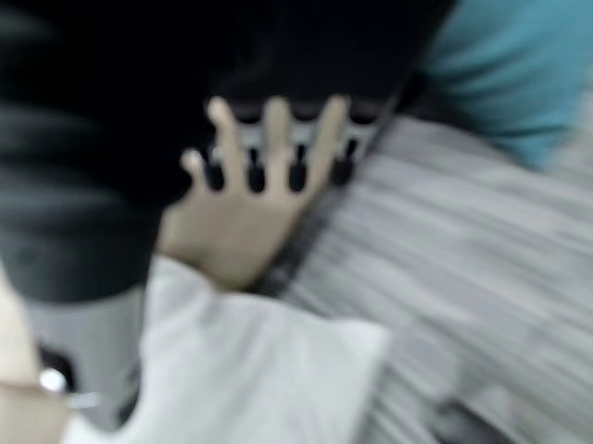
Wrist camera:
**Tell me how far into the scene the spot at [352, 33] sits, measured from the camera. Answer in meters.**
0.066

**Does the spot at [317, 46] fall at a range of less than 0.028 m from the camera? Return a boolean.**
false

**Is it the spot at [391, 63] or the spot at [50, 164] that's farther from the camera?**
spot at [391, 63]

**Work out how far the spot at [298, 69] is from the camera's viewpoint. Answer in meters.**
0.076

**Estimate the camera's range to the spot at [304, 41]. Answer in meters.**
0.068

